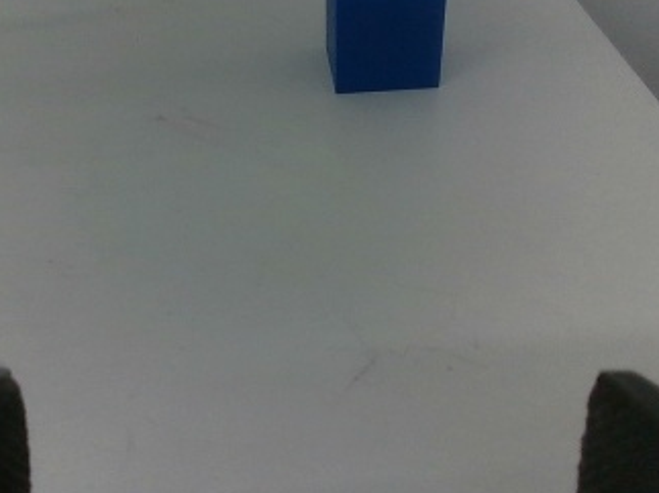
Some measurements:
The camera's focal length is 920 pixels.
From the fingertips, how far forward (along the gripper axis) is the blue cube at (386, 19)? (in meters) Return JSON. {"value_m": 0.327}
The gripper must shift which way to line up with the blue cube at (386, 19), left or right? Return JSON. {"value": "right"}
